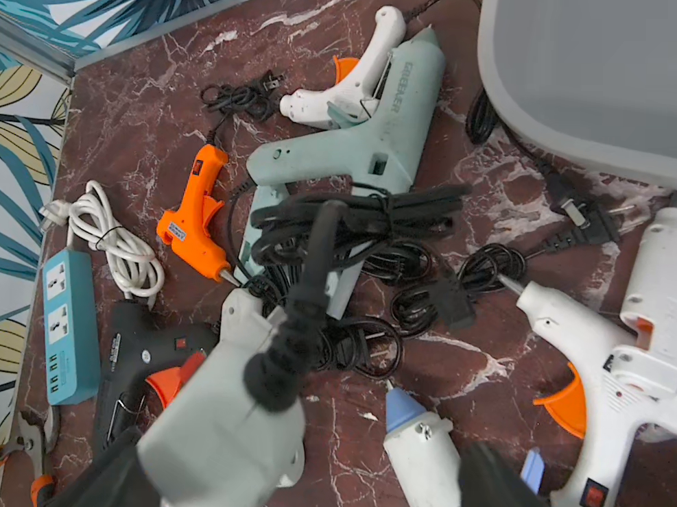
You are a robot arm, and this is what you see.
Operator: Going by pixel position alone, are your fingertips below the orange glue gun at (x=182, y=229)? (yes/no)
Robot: Yes.
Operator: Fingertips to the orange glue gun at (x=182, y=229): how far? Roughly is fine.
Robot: 399 mm.
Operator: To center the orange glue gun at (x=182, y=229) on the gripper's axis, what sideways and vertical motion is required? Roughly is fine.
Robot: 129 mm left; 145 mm down.
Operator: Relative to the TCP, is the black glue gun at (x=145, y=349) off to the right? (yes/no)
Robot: No.
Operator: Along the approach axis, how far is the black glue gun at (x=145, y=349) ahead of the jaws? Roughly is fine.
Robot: 273 mm.
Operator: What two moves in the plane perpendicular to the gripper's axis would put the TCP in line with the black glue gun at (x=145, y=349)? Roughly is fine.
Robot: 155 mm left; 224 mm down.
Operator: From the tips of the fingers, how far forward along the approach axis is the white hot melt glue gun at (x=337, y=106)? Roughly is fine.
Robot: 337 mm.
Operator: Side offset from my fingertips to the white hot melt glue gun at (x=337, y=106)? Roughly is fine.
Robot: 25 mm right.
